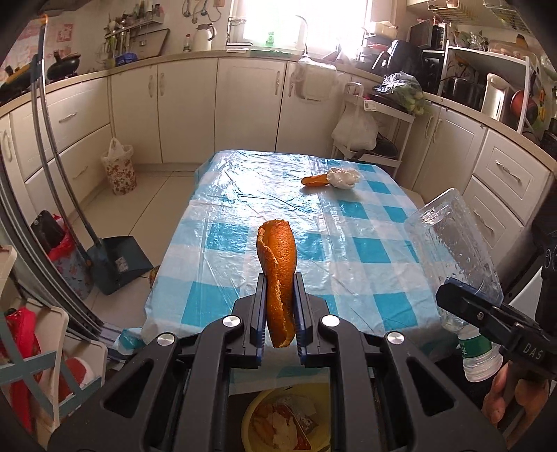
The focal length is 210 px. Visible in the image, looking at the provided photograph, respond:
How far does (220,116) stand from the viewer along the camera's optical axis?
1.086 meters

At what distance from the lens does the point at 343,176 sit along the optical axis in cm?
44.2

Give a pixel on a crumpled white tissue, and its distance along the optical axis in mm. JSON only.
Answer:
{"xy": [342, 177], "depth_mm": 439}

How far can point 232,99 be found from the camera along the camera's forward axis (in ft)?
3.365

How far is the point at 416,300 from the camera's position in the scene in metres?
0.239

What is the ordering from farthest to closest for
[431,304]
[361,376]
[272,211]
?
[272,211], [431,304], [361,376]

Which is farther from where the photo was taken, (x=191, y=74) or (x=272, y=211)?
(x=191, y=74)

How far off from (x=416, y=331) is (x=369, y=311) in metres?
0.076

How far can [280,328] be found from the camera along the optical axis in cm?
9.3

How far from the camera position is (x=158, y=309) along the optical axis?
190 mm

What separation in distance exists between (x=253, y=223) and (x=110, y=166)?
1.142 m

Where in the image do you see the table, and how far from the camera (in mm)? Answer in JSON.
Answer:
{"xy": [347, 264], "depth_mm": 287}

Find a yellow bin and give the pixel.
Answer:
[278,417]

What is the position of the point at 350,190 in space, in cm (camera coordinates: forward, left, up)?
(45.9, -16.6, 7.9)

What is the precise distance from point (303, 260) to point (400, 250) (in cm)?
18.2

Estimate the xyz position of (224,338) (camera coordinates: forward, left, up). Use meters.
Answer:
(0.067, 0.018, -0.040)

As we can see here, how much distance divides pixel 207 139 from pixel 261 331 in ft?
4.266

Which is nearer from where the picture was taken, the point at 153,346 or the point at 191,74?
the point at 153,346

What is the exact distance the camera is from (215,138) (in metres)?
1.173

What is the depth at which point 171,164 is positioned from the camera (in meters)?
1.258
